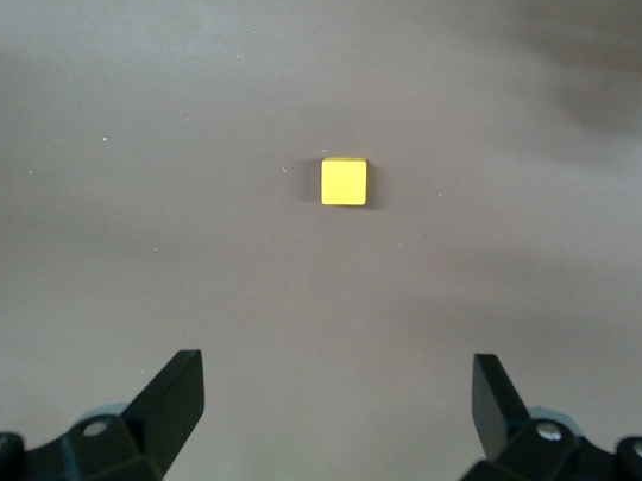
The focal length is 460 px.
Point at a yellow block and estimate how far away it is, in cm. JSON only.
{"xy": [345, 182], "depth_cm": 51.2}
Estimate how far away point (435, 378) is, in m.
0.61
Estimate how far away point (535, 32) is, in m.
0.54
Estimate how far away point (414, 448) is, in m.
0.63
